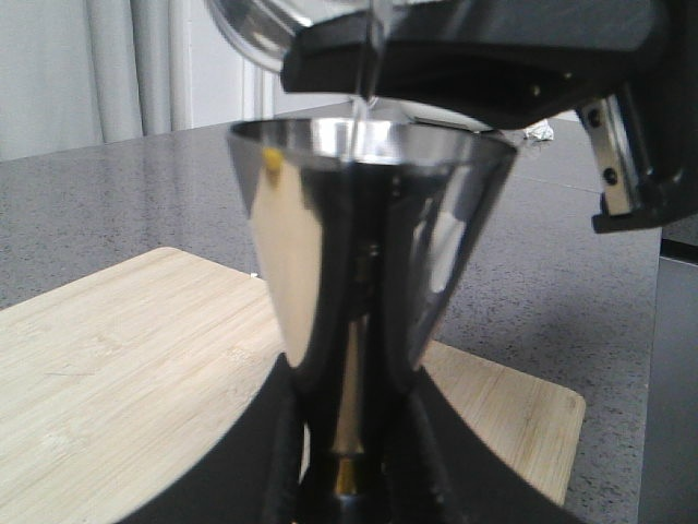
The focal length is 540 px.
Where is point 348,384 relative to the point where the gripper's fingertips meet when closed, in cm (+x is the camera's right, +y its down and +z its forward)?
(0.0, -1.1, -3.4)

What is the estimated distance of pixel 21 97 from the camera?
0.590m

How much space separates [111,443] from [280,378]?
14.4 cm

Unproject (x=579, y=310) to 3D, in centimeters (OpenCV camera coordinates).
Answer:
(15.8, 4.9, 37.2)

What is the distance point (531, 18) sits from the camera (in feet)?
0.356

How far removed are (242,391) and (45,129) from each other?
0.521 metres

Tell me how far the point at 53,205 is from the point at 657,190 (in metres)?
0.477

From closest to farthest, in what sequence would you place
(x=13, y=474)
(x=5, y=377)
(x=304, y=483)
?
(x=304, y=483) → (x=13, y=474) → (x=5, y=377)

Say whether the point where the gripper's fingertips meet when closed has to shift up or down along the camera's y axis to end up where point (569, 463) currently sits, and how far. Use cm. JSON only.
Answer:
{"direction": "down", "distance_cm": 5.5}

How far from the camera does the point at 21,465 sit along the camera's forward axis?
192 millimetres

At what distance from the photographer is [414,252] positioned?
0.069m

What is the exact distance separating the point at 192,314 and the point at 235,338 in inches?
1.33

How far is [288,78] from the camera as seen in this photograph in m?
0.117

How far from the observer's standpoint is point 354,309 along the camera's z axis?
2.93 inches

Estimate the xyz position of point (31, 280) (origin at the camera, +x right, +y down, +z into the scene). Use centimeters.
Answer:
(-20.5, 2.6, 34.9)

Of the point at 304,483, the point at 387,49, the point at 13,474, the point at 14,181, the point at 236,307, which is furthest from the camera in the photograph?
the point at 14,181

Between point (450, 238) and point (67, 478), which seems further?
point (67, 478)

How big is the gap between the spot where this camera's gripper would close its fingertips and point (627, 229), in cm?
8.0

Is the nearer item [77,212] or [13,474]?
[13,474]

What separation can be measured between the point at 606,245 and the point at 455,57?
432mm

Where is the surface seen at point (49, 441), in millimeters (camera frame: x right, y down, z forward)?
(-113, 76, 204)

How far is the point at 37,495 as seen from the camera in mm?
182

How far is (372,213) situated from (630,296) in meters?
0.394

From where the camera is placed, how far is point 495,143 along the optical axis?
8.8cm

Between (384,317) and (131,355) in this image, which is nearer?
(384,317)

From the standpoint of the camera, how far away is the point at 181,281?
0.326 meters

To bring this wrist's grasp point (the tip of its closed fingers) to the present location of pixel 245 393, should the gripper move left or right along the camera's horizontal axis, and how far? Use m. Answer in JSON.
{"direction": "left", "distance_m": 0.045}
